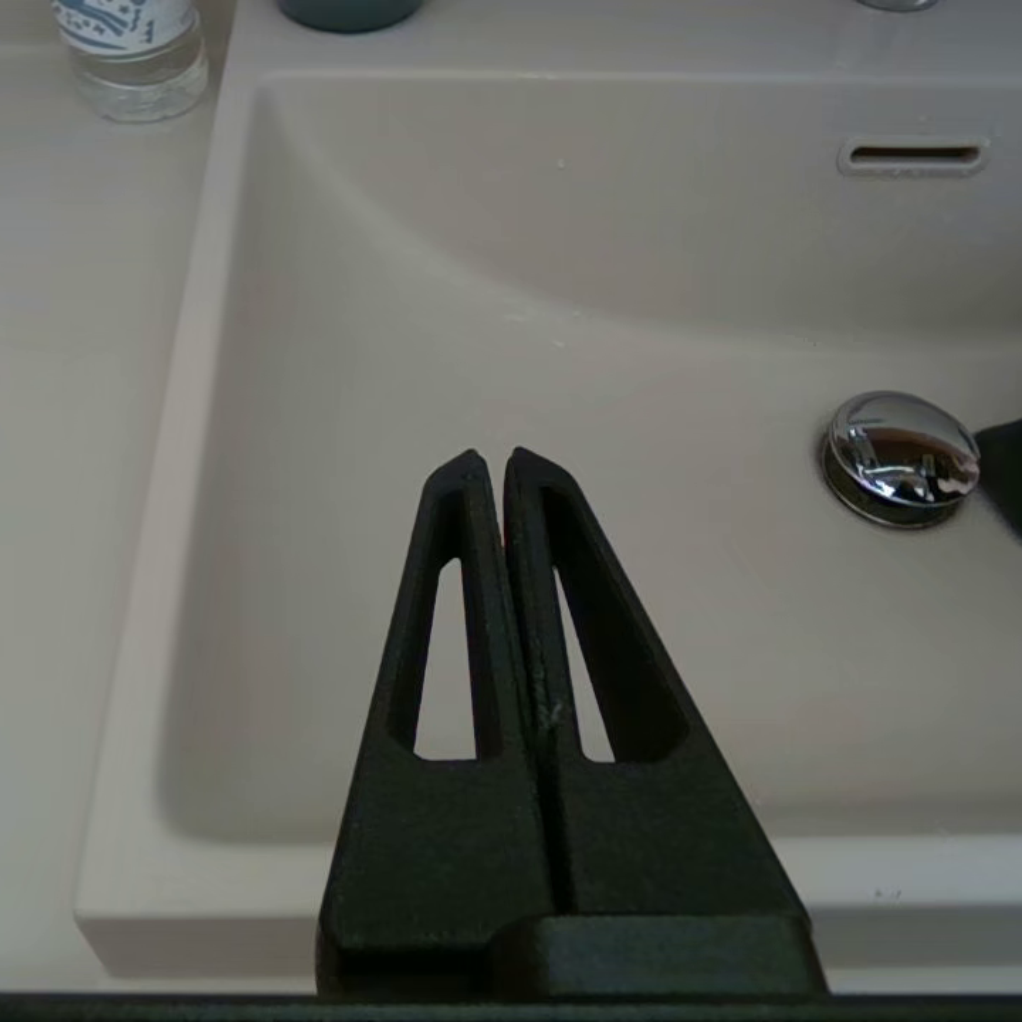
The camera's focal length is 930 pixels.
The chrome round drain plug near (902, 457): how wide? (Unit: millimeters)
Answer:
70 millimeters
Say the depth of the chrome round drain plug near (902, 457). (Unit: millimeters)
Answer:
Its depth is about 433 millimeters.
